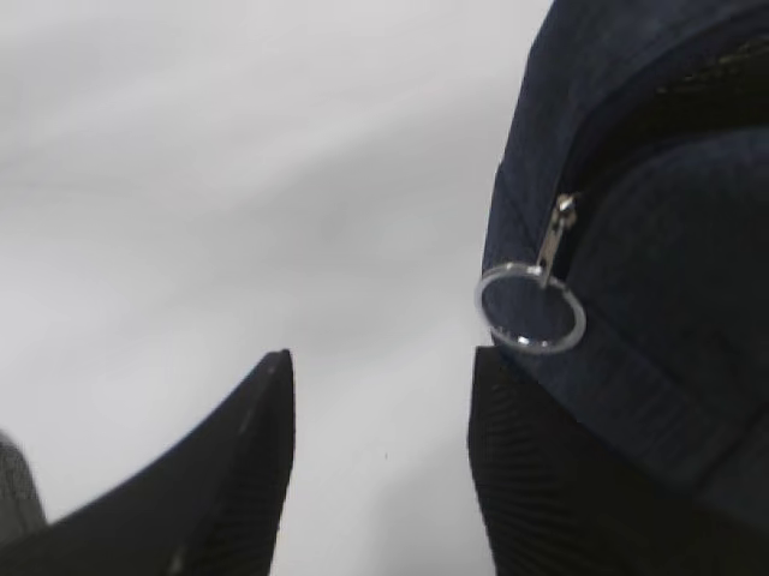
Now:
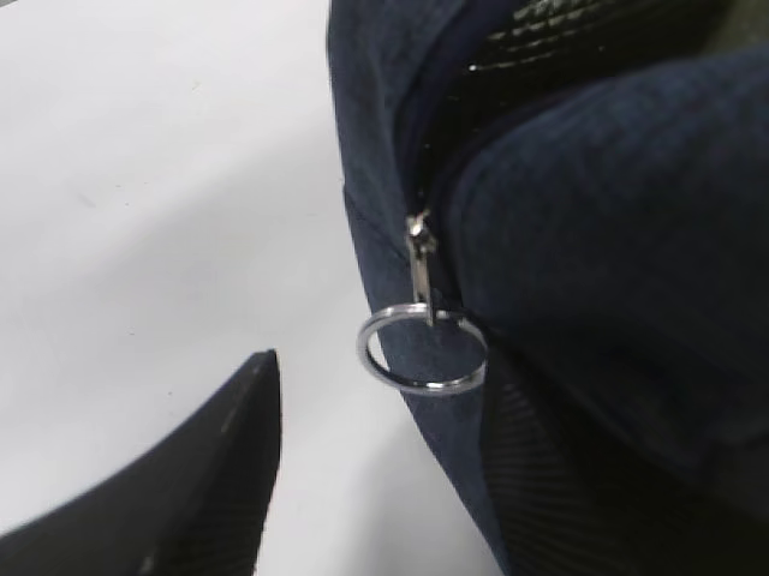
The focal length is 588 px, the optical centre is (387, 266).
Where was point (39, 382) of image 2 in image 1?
[197, 283]
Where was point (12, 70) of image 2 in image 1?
[180, 20]
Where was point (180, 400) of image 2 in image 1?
[308, 319]
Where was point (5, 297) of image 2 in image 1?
[171, 212]
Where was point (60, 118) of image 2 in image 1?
[221, 70]
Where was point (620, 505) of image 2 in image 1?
on the gripper
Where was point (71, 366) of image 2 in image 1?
[223, 276]
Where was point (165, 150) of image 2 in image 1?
[308, 114]
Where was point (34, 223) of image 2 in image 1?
[196, 157]
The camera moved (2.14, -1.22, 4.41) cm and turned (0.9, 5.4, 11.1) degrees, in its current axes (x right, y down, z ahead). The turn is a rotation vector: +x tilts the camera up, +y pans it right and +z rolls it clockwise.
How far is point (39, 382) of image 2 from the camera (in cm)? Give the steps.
In image 1: (197, 283)
Lens distortion: small
Without the rotation = (197, 283) rotated by (-0.9, -5.4, -11.1) degrees = (142, 336)
Shift in x = 142 - 39 = 103 px
Pixels from centre = 142 - 387 = -245 px
Depth = (focal length · move right - pixels from centre · move ahead) / shift = (588 · 2.14 - (-245) · 4.41) / 103 = (1258.32 - (-1080.45)) / 103 = 2338.77 / 103 = 22.7 cm
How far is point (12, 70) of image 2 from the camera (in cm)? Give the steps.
In image 1: (180, 20)
Lens distortion: small
Without the rotation = (180, 20) rotated by (-0.9, -5.4, -11.1) degrees = (72, 72)
Shift in x = 72 - 12 = 60 px
Pixels from centre = 72 - 387 = -315 px
Depth = (focal length · move right - pixels from centre · move ahead) / shift = (588 · 2.14 - (-315) · 4.41) / 60 = (1258.32 - (-1389.15)) / 60 = 2647.47 / 60 = 44.1 cm
